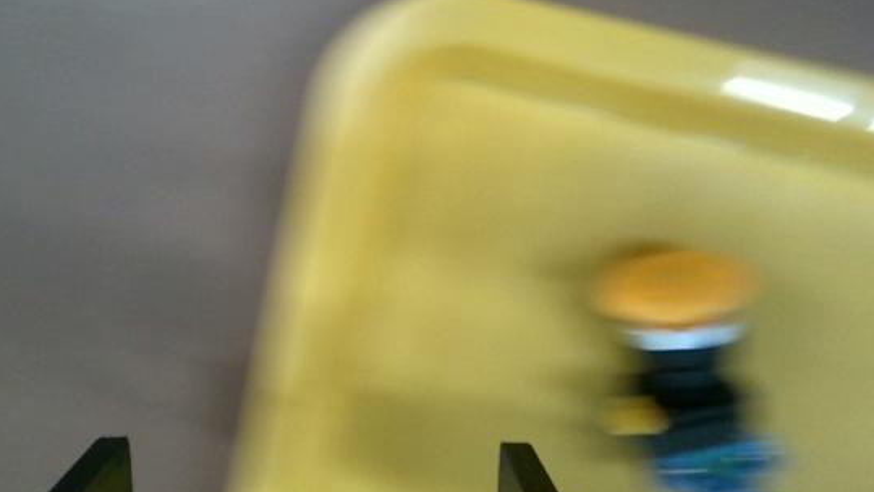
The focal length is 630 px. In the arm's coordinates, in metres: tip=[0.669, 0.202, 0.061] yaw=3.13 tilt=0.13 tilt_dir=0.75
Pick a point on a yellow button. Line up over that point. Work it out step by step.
Yellow button: pixel (636, 416)
Going straight down, the gripper lands at: (339, 384)
Gap right in the picture ≈ 0.097 m
Gap up in the picture ≈ -0.011 m
Picture right, in the arm's axes = (cos(yaw), sin(yaw)) = (cos(3.13), sin(3.13)) = (-1.000, 0.012)
Picture up, in the arm's axes = (-sin(yaw), cos(yaw)) = (-0.012, -1.000)
Move = gap right × picture right + gap up × picture up = 0.097 × (-1.000, 0.012) + (-0.011) × (-0.012, -1.000) = (-0.097, 0.012) m
Target = tip + move = (0.669, 0.202) + (-0.097, 0.012) = (0.572, 0.214) m
Distance to move = √((-0.097)² + 0.012²) = 0.098 m
Lined up already (within 0.02 m)? 0.098 ≥ 0.02, so no
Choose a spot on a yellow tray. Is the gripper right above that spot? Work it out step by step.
Yellow tray: pixel (486, 241)
Going straight down, the gripper lands at: (339, 384)
Gap right in the picture ≈ 0.048 m
Gap up in the picture ≈ 0.044 m
Picture right, in the arm's axes = (cos(yaw), sin(yaw)) = (cos(3.13), sin(3.13)) = (-1.000, 0.012)
Picture up, in the arm's axes = (-sin(yaw), cos(yaw)) = (-0.012, -1.000)
Move = gap right × picture right + gap up × picture up = 0.048 × (-1.000, 0.012) + 0.044 × (-0.012, -1.000) = (-0.049, -0.043) m
Target = tip + move = (0.669, 0.202) + (-0.049, -0.043) = (0.620, 0.159) m
Distance to move = √((-0.049)² + (-0.043)²) = 0.065 m
Lined up (within 0.02 m)? 0.065 ≥ 0.02, so no
